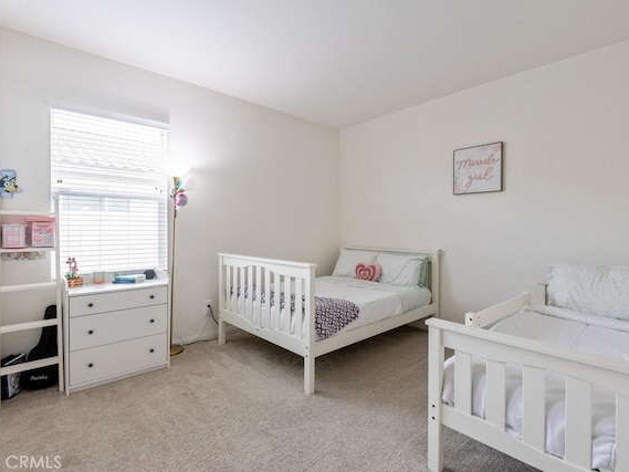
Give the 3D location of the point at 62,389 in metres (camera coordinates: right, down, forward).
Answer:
(-1.58, 0.96, 2.11)

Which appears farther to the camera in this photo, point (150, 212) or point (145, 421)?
point (150, 212)

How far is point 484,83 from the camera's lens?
2.77 m

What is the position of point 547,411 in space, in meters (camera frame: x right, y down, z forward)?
(0.81, 0.61, 1.08)

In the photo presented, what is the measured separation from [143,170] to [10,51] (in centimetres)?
102

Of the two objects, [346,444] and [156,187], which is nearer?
[346,444]

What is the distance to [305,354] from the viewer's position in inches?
81.7

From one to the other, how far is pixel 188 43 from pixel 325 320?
2097 mm

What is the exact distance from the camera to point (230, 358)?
2.61 metres

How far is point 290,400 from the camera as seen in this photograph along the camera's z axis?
1.97 m

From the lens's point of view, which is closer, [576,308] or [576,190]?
[576,308]

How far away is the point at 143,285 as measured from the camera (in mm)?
2335

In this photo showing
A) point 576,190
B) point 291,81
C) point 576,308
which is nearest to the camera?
point 576,308

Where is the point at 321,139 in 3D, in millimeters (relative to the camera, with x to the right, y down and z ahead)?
(87, -1169, 3935)

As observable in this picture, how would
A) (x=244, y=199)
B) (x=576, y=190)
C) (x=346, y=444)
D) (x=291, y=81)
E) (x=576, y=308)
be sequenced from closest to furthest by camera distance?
(x=346, y=444)
(x=576, y=308)
(x=576, y=190)
(x=291, y=81)
(x=244, y=199)

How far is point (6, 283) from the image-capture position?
7.15 feet

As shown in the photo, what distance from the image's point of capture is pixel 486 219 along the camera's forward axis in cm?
281

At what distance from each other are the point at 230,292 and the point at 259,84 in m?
1.84

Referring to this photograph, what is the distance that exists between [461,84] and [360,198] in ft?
5.18

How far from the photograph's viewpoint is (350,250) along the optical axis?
3796mm

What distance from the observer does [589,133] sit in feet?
7.39

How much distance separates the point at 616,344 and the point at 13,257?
352cm

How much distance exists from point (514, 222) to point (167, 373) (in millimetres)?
2953
